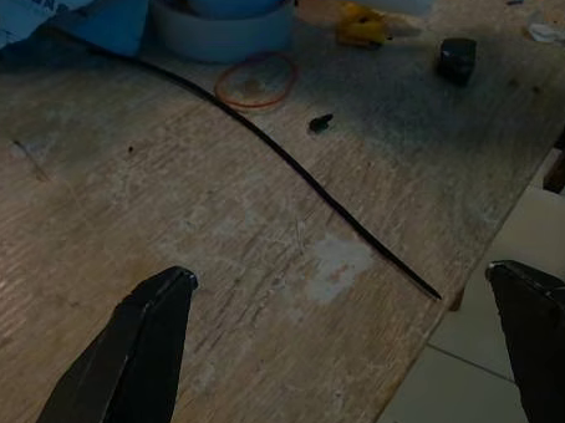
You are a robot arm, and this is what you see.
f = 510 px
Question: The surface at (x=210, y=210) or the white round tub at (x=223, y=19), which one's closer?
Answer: From the camera's viewpoint, the closer of the white round tub at (x=223, y=19) and the surface at (x=210, y=210) is the surface at (x=210, y=210).

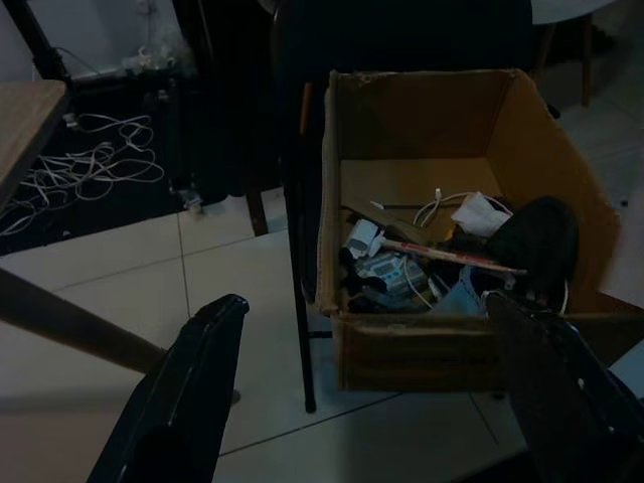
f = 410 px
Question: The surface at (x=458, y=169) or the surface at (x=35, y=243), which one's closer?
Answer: From the camera's viewpoint, the closer of the surface at (x=35, y=243) and the surface at (x=458, y=169) is the surface at (x=458, y=169).

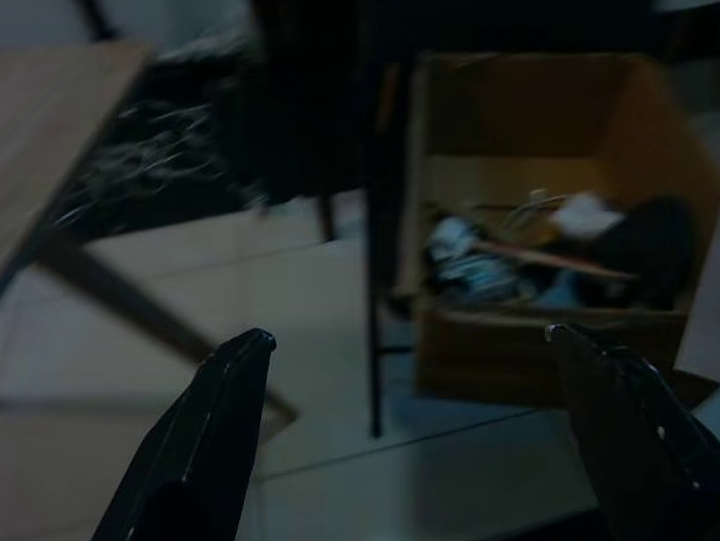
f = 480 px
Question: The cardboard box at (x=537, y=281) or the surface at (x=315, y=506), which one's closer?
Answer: From the camera's viewpoint, the closer of the surface at (x=315, y=506) and the cardboard box at (x=537, y=281) is the cardboard box at (x=537, y=281).

